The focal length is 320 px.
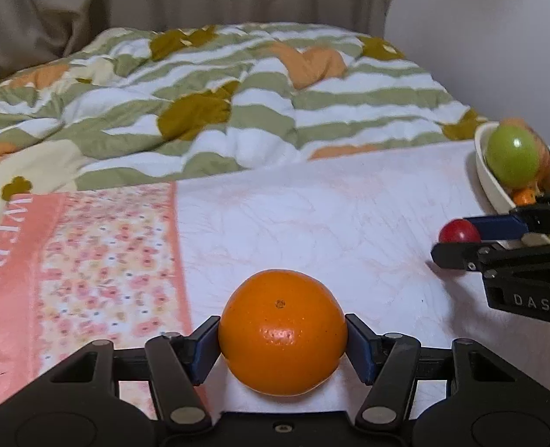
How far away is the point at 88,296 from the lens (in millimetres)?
185

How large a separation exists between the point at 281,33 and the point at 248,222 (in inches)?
38.65

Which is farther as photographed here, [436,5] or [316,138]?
[436,5]

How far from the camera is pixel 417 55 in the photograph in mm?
1036

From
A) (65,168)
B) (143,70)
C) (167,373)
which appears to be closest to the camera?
(167,373)

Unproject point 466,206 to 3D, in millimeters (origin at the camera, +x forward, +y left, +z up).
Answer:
(256, -171, 18)

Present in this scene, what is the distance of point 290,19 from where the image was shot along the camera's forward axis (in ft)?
3.89

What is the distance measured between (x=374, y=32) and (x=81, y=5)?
1.14 metres

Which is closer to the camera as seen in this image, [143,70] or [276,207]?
[276,207]

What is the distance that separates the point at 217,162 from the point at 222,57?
1.593ft

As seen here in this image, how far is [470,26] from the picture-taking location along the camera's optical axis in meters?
0.75

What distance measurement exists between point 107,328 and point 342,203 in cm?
18.7

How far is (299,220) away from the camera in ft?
0.76

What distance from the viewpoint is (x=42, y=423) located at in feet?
0.15

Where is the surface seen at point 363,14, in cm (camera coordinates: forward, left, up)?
(116.5, -37.2, 91.8)

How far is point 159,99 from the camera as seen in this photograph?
2.093 feet

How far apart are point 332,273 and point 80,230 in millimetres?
188

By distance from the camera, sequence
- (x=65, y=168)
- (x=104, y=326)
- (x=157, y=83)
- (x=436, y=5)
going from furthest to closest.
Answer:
(x=436, y=5) > (x=157, y=83) > (x=65, y=168) > (x=104, y=326)

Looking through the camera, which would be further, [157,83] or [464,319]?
[157,83]

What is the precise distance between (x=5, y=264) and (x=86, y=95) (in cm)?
60.1

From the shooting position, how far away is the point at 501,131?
8.70 inches

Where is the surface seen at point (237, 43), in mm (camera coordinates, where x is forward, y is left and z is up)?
(857, 114, 536)

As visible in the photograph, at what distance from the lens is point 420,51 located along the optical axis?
39.71 inches
